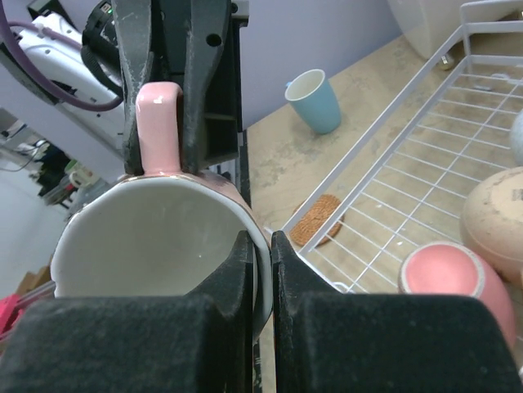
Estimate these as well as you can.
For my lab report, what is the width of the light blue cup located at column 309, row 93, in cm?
Roughly 7.6 centimetres

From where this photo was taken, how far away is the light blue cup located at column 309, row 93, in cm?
Roughly 57.3 centimetres

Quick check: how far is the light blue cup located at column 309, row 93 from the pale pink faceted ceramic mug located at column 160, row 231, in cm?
Roughly 47.9 centimetres

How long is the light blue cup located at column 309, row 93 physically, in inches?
Roughly 4.9 inches

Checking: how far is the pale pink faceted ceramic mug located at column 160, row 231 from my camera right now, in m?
Roughly 0.161 metres

